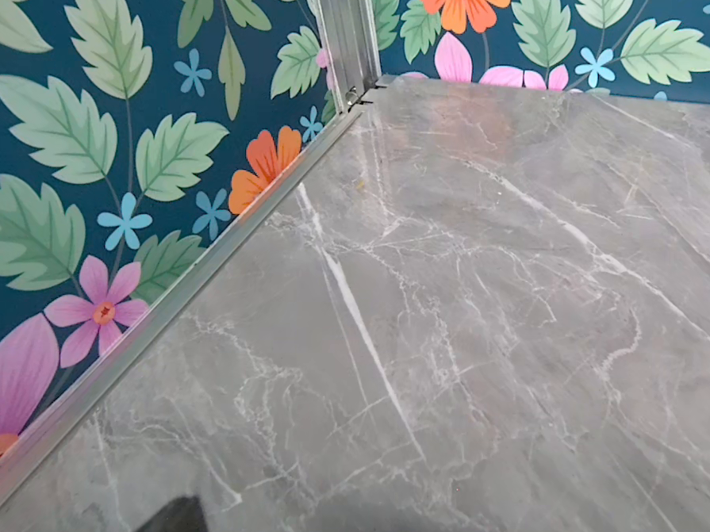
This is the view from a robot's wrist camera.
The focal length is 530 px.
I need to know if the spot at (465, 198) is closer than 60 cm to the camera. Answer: Yes.
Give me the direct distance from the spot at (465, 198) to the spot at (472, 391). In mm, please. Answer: 134 mm.
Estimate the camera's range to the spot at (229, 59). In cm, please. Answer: 39.4 cm.
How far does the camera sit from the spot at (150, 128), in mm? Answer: 356 mm.
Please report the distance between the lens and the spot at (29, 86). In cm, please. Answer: 29.7 cm.
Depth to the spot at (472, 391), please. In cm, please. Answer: 22.7 cm.
